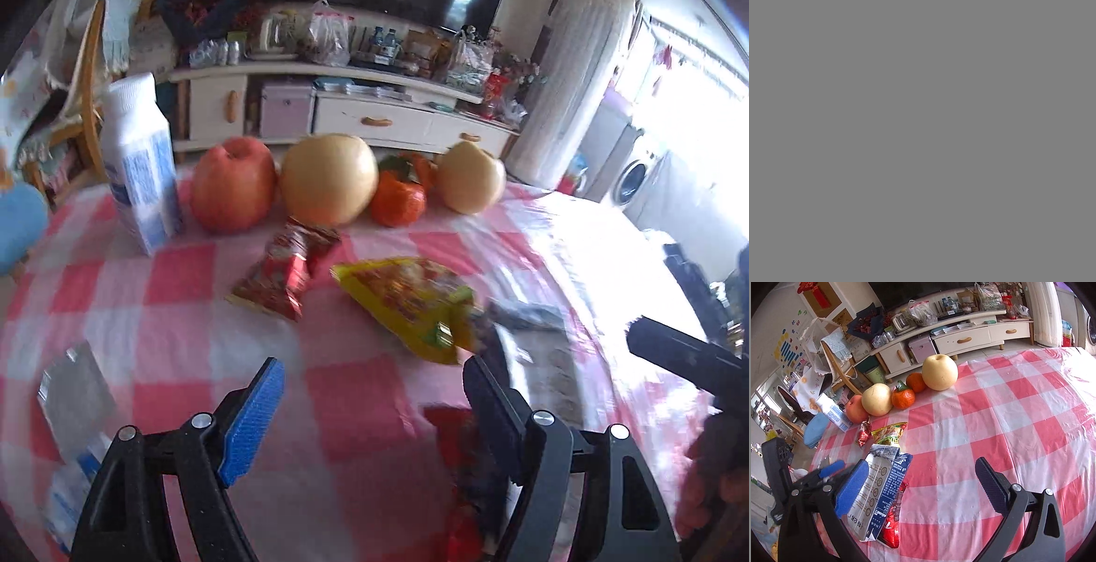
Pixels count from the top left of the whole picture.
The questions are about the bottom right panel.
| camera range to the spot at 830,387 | 115.8cm. |
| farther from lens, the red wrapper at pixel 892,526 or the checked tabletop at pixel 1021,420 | The checked tabletop. |
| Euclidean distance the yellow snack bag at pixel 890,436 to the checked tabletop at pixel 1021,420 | 22.3cm. |
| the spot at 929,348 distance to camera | 111.4cm. |
